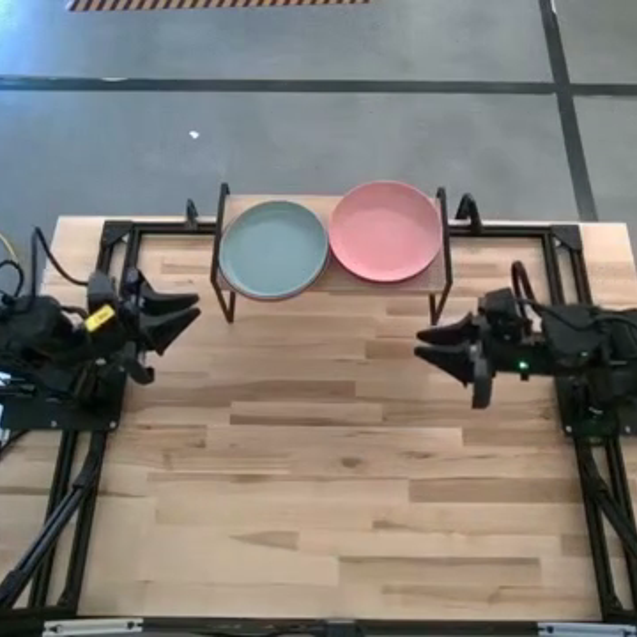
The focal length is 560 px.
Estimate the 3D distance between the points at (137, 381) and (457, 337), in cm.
41.9
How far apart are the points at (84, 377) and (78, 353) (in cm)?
19.9
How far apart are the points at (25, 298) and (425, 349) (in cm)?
50.1
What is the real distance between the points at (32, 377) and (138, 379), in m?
0.31
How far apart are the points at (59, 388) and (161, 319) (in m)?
0.28
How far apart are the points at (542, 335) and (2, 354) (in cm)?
70.5
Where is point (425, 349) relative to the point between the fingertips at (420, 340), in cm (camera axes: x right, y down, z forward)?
0.3, 1.1, -2.1
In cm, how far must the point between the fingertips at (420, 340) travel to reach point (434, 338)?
2.4
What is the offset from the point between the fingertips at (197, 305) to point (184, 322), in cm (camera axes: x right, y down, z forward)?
-1.4, 2.4, -1.1
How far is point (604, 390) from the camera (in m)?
0.90
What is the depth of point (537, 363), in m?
0.69
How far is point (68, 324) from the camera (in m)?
0.72
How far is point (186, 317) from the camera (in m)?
0.75
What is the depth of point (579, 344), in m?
0.61
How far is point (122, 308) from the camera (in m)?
0.75
